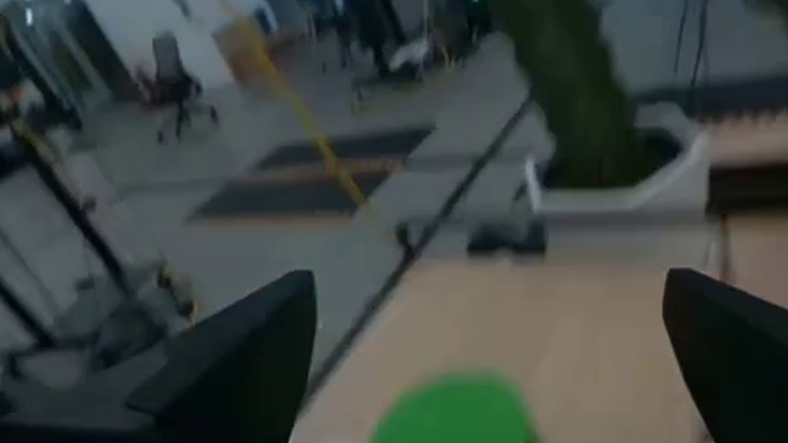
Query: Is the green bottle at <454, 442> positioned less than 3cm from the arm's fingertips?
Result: No
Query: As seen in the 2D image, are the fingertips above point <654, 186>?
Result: No
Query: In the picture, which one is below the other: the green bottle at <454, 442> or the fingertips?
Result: The green bottle at <454, 442>
